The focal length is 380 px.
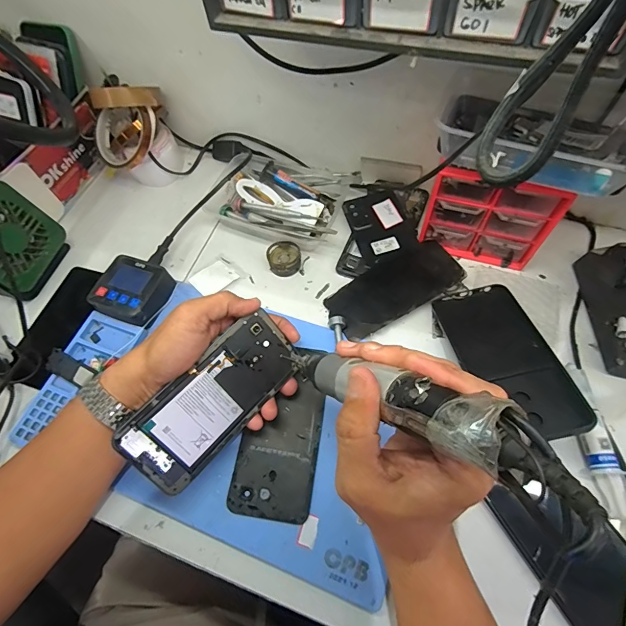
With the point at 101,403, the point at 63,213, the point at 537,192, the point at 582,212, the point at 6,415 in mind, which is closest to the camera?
the point at 101,403

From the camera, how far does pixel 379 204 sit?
0.48 meters

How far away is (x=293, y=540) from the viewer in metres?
0.33

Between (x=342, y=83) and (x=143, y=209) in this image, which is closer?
(x=342, y=83)

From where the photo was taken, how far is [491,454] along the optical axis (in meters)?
0.15

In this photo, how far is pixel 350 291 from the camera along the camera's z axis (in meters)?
0.44

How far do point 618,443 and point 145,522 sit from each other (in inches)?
17.31

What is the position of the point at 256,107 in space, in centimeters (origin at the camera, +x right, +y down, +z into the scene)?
(-7.6, -27.8, 51.3)

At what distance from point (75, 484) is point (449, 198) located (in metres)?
0.43

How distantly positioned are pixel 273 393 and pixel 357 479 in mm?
166

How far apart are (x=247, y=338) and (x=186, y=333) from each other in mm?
63

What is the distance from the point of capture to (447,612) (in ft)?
0.74

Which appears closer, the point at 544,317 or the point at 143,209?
the point at 544,317

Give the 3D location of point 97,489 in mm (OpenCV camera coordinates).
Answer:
(-183, 150, 322)

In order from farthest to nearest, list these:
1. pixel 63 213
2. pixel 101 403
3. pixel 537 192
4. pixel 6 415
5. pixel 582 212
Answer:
pixel 63 213 > pixel 582 212 > pixel 6 415 > pixel 537 192 > pixel 101 403

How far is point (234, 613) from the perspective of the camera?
43.7cm

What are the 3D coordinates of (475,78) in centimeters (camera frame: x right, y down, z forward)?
(16.0, -23.0, 37.3)

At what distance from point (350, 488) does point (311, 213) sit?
1.118ft

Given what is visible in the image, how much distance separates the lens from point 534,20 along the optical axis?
23.1 cm

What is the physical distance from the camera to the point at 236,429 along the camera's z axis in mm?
342

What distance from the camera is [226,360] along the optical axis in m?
0.34

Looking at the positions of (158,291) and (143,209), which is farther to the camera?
(143,209)

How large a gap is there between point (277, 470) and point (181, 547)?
0.10m
